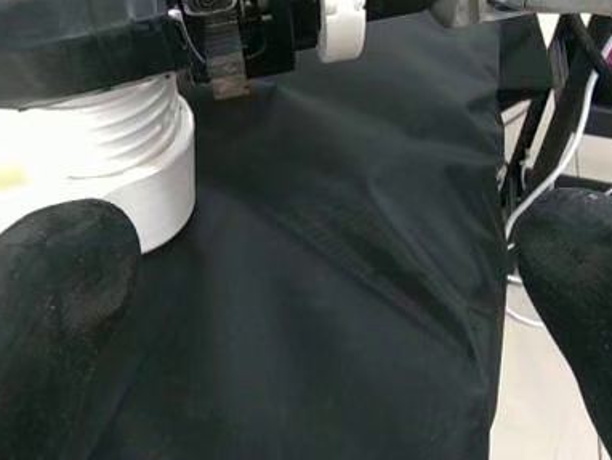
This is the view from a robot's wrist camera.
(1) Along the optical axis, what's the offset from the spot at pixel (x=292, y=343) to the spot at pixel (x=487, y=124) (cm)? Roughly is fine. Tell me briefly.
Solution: It's 7 centimeters deeper.
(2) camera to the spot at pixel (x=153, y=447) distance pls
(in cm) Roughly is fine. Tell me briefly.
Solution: Looks like 15 centimeters.
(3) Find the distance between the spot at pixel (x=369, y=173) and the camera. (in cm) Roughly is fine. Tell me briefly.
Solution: Depth: 22 centimeters.
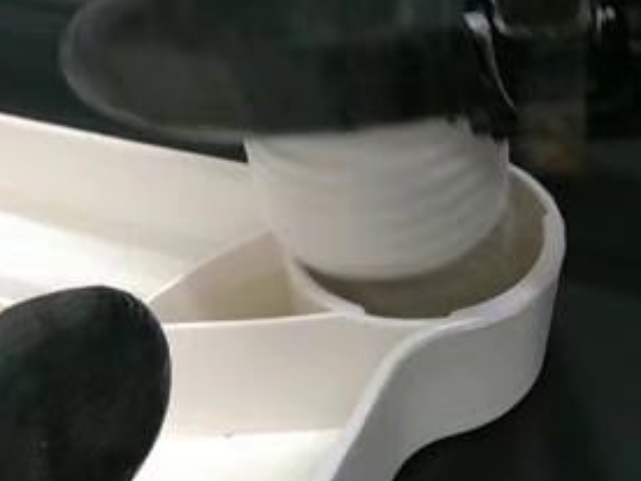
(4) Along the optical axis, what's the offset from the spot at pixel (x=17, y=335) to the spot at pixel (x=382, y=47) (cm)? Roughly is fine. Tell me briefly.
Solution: It's 4 centimeters deeper.
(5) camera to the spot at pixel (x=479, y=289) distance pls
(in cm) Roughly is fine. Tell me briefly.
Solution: Looks like 17 centimeters.
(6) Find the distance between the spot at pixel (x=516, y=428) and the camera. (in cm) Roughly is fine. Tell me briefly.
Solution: Depth: 18 centimeters.
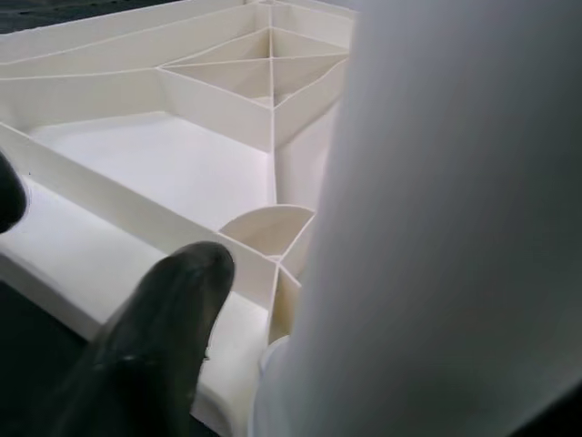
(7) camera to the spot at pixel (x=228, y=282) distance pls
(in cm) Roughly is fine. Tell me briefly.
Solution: Looks like 8 centimeters.
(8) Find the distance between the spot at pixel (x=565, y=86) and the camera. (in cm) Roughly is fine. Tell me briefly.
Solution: Depth: 7 centimeters.
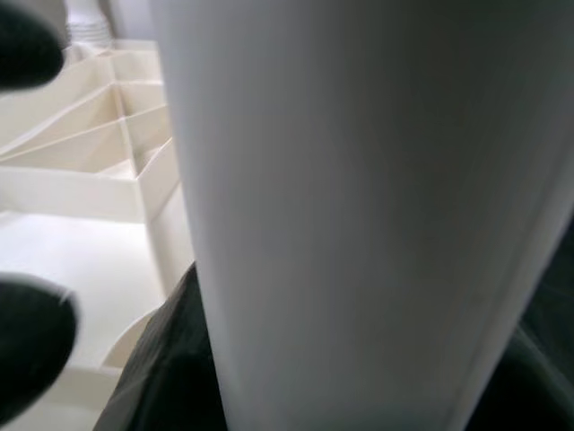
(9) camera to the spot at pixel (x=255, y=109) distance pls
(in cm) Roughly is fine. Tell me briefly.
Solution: Looks like 5 centimeters.
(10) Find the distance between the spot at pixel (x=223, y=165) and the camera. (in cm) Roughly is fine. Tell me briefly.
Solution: Depth: 5 centimeters.
